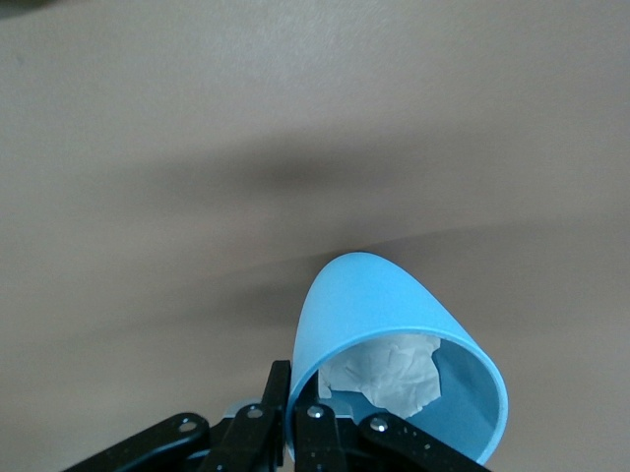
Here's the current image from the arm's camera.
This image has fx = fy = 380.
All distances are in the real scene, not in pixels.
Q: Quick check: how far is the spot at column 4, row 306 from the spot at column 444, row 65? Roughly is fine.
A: Measured point to point, the spot at column 4, row 306 and the spot at column 444, row 65 are 30 centimetres apart.
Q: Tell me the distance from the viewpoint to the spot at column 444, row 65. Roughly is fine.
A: Measured from the camera, the spot at column 444, row 65 is 20 centimetres away.
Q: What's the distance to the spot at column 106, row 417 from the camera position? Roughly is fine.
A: From the lens, the spot at column 106, row 417 is about 27 centimetres away.
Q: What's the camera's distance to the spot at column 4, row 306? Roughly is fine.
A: Looking through the camera, the spot at column 4, row 306 is about 24 centimetres away.
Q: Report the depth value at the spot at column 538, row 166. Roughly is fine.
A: The depth of the spot at column 538, row 166 is 22 centimetres.
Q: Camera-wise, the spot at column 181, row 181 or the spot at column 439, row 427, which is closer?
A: The nearer to the camera, of the spot at column 181, row 181 and the spot at column 439, row 427, is the spot at column 439, row 427.
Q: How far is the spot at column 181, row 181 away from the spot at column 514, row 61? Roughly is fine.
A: distance from the spot at column 181, row 181 to the spot at column 514, row 61 is roughly 19 centimetres
